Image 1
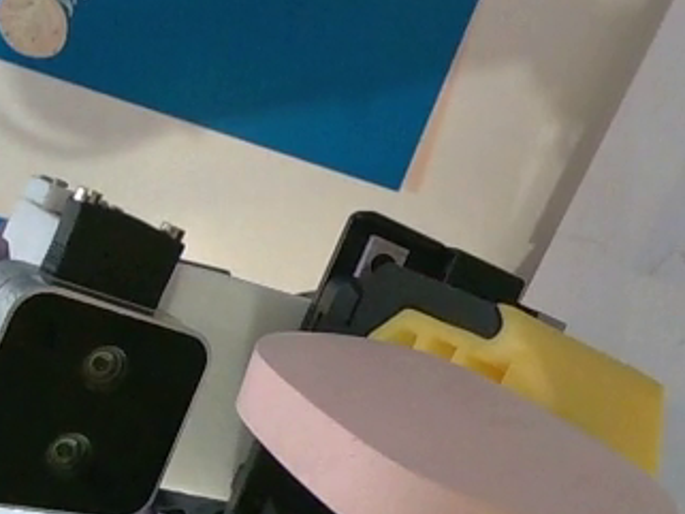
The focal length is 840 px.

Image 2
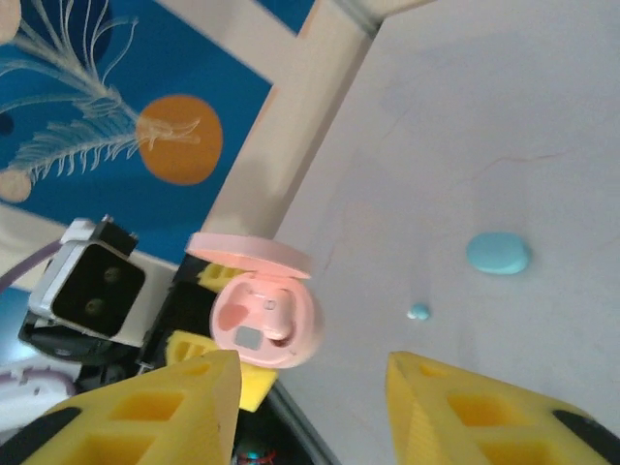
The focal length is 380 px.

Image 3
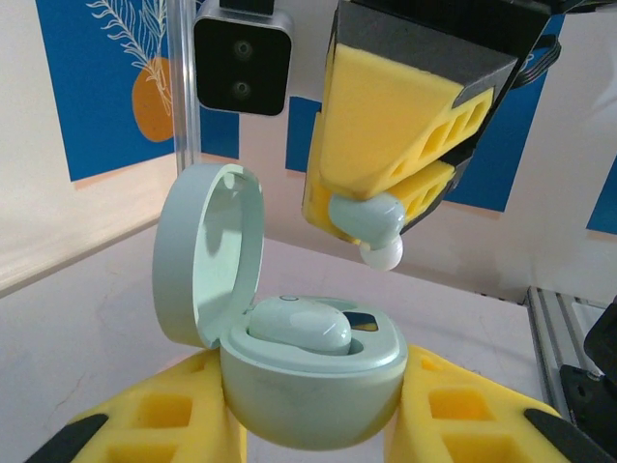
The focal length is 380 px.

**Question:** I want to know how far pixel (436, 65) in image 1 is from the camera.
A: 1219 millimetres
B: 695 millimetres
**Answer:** B

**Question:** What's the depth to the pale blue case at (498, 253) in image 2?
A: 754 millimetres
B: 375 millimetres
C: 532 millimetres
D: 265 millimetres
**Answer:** B

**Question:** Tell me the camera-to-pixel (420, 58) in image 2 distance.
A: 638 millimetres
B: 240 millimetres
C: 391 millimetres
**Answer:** A

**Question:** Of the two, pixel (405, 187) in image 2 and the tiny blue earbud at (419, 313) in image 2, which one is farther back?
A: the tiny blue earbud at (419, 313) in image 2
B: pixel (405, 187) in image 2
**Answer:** B

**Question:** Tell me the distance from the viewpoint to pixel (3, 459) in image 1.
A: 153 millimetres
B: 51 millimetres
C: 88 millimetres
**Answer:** A

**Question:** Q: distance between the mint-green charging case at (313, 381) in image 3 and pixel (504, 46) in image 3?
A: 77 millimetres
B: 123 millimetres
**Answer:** B

